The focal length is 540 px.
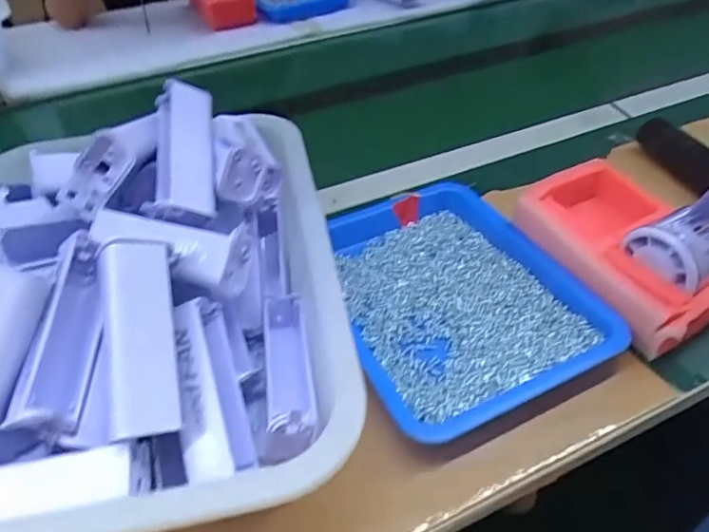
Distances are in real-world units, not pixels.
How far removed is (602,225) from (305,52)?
1.849 ft

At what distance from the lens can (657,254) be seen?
36.7cm

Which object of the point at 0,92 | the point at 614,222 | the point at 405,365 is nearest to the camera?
the point at 405,365

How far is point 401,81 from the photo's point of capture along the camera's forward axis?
0.728m

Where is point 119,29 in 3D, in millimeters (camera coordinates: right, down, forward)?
(-369, -370, 843)

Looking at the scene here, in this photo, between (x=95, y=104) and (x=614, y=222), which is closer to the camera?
(x=614, y=222)

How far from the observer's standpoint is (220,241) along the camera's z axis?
304 mm

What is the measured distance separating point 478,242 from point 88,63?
2.603 feet

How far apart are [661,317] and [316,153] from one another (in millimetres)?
568

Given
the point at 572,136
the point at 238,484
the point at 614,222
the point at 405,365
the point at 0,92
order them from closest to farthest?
the point at 238,484 → the point at 405,365 → the point at 614,222 → the point at 572,136 → the point at 0,92

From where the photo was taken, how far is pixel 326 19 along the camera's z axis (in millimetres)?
815

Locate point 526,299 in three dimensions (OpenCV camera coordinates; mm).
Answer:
(130, 26, 407)

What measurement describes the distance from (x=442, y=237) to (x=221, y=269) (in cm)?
22.1

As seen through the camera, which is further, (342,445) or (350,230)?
(350,230)

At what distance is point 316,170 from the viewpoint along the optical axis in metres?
0.860

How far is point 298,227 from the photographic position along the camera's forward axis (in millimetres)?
389

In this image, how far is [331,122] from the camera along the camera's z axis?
742mm

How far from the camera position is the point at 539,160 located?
593 millimetres

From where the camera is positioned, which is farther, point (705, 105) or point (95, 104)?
point (95, 104)

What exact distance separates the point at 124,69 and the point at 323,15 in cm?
38.7

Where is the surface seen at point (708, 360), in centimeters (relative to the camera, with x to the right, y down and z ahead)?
(24.4, 6.5, 37.1)

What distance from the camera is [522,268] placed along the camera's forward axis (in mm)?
426

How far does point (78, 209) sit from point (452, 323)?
0.863ft
